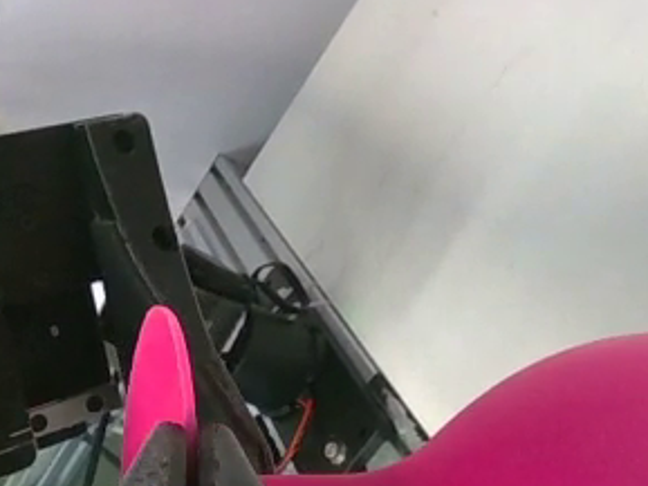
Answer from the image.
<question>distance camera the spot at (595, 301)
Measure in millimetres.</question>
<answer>Depth: 442 mm.</answer>
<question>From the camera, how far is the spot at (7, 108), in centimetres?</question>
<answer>74.9 cm from the camera.</answer>
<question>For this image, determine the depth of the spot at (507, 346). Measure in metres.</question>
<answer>Roughly 0.470 m.</answer>
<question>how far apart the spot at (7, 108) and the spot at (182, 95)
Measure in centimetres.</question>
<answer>Close to 15.6 cm.</answer>
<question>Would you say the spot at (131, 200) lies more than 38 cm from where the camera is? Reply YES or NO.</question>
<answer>NO</answer>
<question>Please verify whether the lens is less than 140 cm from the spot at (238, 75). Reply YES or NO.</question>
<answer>YES</answer>
